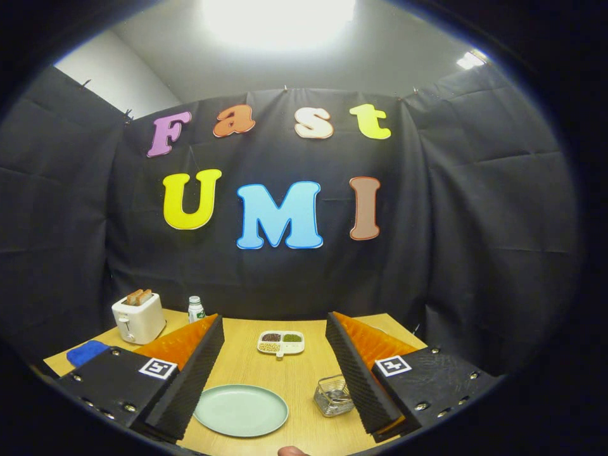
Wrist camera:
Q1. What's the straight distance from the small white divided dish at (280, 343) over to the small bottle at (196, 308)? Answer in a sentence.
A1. Measured in 3D, the distance from the small white divided dish at (280, 343) to the small bottle at (196, 308) is 31.8 centimeters.

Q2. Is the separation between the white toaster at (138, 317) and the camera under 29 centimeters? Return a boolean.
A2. false

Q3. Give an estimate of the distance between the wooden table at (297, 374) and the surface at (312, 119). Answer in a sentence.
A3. In the real scene, the wooden table at (297, 374) and the surface at (312, 119) are separated by 121.9 centimeters, point to point.

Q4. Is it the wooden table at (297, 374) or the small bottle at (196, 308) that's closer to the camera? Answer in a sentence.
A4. The wooden table at (297, 374) and the small bottle at (196, 308) differ in depth, and the closer of them is the wooden table.

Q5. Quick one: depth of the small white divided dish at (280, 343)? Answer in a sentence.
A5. The camera is separated from the small white divided dish at (280, 343) by 60.0 centimeters.

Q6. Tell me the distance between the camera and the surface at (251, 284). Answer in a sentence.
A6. From the lens, the surface at (251, 284) is about 85.9 centimeters away.

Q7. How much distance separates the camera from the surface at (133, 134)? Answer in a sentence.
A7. As far as I can tell, the surface at (133, 134) is 89.8 centimeters from the camera.

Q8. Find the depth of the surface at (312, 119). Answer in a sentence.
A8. The camera is separated from the surface at (312, 119) by 94.7 centimeters.

